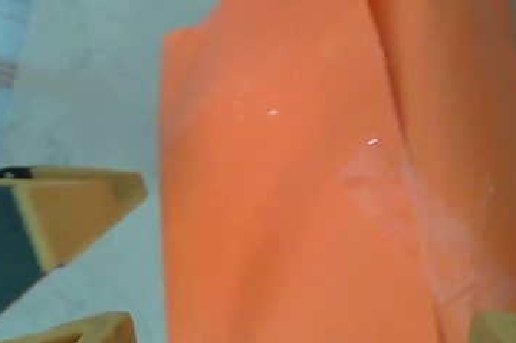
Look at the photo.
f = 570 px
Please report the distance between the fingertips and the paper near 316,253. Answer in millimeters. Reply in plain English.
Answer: 83 millimetres.
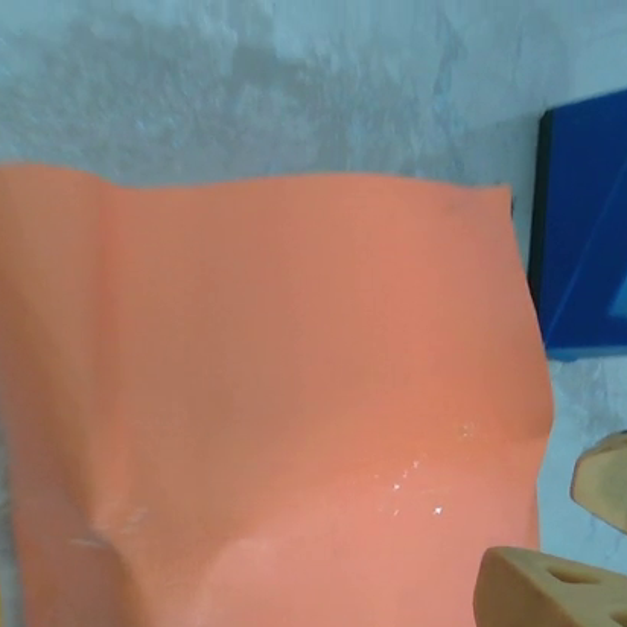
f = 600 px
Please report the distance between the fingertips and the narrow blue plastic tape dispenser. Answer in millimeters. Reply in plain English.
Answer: 338 millimetres.
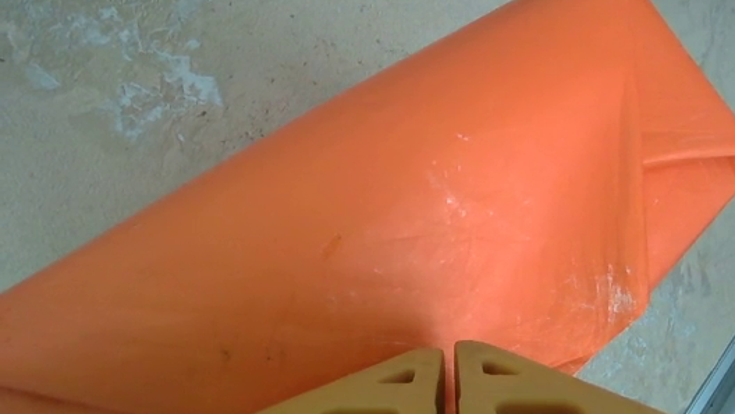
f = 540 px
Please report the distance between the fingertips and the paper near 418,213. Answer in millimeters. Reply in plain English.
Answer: 27 millimetres.
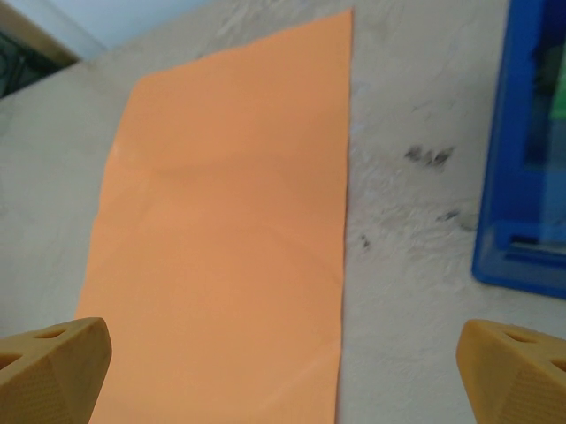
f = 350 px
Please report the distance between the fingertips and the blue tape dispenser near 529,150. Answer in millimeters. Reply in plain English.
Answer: 147 millimetres.
